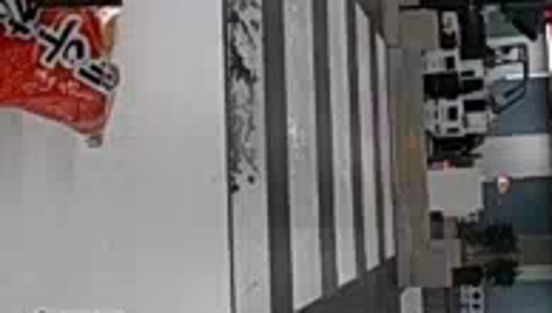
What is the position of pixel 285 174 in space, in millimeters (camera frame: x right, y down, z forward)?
(60, 95, 3201)

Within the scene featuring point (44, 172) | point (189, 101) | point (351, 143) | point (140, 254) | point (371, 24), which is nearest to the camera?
point (44, 172)

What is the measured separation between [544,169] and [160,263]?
13385 mm

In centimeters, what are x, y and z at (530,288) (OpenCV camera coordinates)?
(545.2, 283.6, 1271.0)

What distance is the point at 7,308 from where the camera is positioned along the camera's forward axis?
383mm

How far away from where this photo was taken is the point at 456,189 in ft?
28.441

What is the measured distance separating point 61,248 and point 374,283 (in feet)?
16.400

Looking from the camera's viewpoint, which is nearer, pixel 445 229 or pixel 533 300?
pixel 445 229

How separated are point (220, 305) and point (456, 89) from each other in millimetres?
8989

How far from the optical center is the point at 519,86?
12.505 metres

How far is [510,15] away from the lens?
20.666ft

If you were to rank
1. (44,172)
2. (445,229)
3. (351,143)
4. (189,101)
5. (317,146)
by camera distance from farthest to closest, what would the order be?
(445,229), (351,143), (317,146), (189,101), (44,172)

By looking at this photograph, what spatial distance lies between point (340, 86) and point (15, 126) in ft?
13.560

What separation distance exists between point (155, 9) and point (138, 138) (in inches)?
4.69

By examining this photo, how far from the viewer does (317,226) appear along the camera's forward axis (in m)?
3.681

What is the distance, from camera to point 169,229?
0.562 metres

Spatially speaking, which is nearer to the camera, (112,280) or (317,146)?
(112,280)

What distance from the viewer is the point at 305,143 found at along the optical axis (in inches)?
140.07

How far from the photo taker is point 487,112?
31.863 ft

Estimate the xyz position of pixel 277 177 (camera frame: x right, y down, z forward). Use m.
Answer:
(0.016, 0.105, 3.073)

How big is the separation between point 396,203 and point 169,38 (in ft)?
20.403

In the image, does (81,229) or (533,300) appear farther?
(533,300)

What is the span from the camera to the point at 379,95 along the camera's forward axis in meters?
6.014
